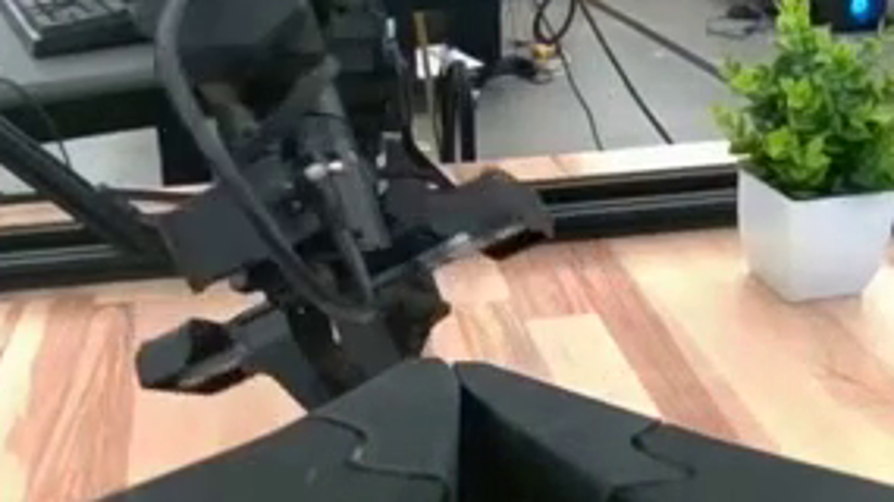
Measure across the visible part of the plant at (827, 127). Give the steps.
Real span ~ 9.2 cm
Endpoints: (817, 26), (834, 192)
Span in the image = sqrt((834 - 817)**2 + (192 - 26)**2) = 167 px
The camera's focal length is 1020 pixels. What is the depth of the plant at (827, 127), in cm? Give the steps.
Distance from the camera = focal length * real span / span in the image = 1020 * 9.2 / 167 = 56.2 cm
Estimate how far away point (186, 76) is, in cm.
37.6
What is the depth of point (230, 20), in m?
0.37
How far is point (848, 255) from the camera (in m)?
0.58
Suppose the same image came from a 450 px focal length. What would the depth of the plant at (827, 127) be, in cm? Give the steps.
Distance from the camera = focal length * real span / span in the image = 450 * 9.2 / 167 = 24.8 cm
